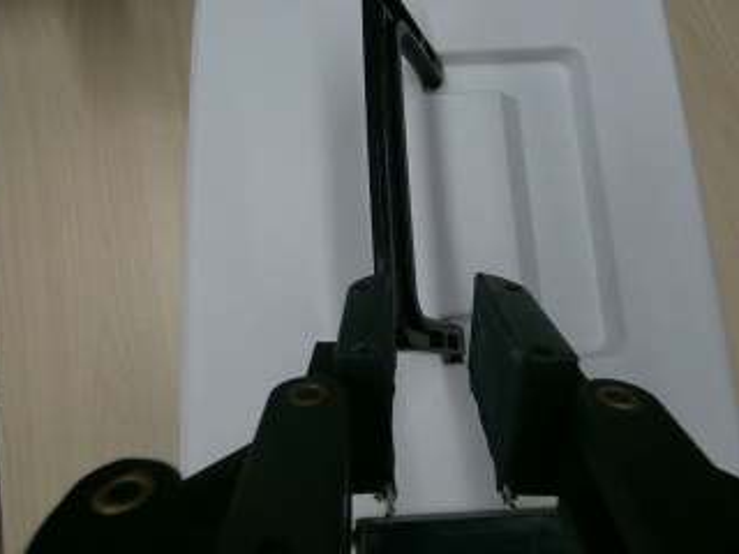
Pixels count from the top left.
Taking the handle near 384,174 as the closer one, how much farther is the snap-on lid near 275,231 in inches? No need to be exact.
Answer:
approx. 2 inches
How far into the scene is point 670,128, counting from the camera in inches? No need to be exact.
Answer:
approx. 7 inches
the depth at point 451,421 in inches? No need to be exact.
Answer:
approx. 6 inches
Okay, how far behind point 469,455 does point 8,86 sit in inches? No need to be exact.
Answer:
approx. 8 inches
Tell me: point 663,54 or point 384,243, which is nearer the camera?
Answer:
point 384,243
